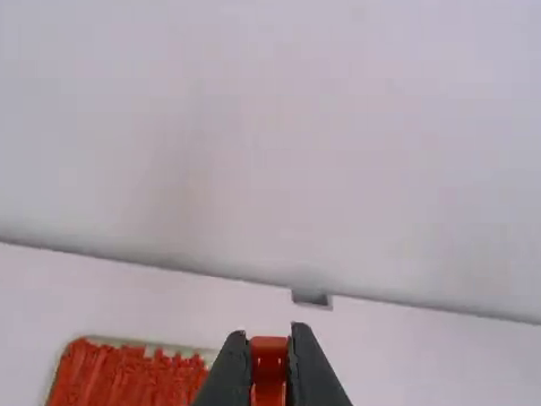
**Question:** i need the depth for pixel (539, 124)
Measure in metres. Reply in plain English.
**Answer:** Around 0.563 meters.

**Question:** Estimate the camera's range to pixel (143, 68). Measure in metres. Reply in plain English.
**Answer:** Looks like 0.477 meters.

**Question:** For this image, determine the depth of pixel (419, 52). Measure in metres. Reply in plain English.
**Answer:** Its depth is about 0.491 meters.

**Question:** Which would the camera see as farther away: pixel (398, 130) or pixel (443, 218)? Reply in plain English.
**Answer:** My answer is pixel (443, 218).

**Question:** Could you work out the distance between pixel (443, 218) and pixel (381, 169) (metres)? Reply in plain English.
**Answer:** It comes to 0.141 meters.

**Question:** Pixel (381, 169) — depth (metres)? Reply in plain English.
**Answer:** Roughly 0.583 meters from the viewpoint.

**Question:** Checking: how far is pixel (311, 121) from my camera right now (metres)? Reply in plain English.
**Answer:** That's 0.532 meters.

